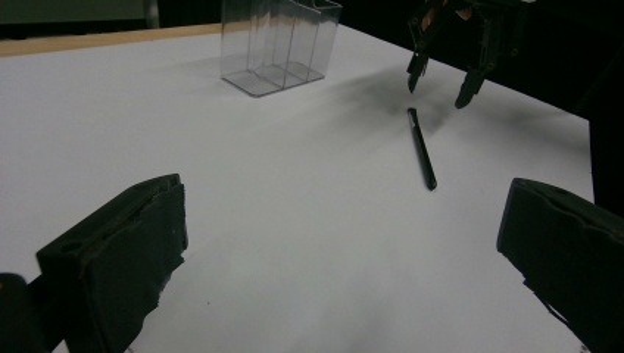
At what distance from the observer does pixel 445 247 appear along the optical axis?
212mm

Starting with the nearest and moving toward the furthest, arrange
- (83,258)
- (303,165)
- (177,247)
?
(83,258) < (177,247) < (303,165)

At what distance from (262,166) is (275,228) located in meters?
0.062

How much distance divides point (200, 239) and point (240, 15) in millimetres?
222

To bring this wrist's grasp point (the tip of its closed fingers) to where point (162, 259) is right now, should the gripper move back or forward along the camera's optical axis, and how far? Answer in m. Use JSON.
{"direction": "back", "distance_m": 0.037}

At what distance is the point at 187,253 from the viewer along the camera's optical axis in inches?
6.63

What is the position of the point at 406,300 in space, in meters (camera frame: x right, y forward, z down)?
(0.053, 0.174, 0.068)

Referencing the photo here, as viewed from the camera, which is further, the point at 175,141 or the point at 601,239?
the point at 175,141

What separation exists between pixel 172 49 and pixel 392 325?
1.253 feet

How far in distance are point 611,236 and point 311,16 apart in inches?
12.70

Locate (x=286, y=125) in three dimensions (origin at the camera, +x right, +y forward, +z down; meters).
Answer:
(-0.022, 0.295, -0.046)

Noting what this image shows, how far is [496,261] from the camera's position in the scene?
0.212 metres

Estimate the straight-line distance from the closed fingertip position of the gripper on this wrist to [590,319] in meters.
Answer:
0.070

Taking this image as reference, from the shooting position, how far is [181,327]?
0.455 feet

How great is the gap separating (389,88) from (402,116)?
0.079 m

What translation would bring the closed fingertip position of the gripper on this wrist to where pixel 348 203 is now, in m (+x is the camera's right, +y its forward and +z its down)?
(0.016, 0.114, 0.013)

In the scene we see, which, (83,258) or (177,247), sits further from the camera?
(177,247)

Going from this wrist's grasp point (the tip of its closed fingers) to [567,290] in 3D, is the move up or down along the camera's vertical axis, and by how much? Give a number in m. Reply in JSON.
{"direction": "down", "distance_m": 0.018}

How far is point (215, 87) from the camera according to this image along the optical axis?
0.328m

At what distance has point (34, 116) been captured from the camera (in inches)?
9.21

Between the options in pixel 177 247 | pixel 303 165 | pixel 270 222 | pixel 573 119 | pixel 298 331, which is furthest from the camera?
pixel 573 119

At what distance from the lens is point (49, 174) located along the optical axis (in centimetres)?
19.3

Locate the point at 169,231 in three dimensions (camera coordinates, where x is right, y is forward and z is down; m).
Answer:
(-0.035, 0.079, 0.014)

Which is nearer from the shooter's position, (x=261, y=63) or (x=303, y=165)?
(x=303, y=165)

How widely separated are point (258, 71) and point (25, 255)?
0.758ft

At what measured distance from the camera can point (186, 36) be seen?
46.6 cm

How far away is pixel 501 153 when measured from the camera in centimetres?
34.3
